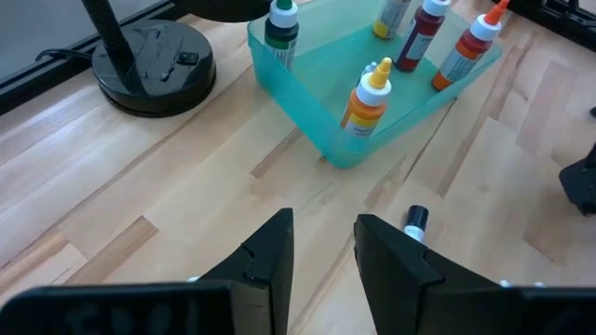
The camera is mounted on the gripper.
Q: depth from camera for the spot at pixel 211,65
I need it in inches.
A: It's about 13.5 in away.
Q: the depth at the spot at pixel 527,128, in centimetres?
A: That's 38.9 cm.
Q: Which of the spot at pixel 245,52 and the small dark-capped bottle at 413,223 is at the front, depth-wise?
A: The small dark-capped bottle at 413,223, it seems.
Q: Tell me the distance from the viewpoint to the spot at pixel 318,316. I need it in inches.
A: I'd estimate 9.8 in.
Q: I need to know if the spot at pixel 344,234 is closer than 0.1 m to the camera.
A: No
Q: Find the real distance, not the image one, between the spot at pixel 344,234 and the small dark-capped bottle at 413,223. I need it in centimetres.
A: That's roughly 6.7 cm.
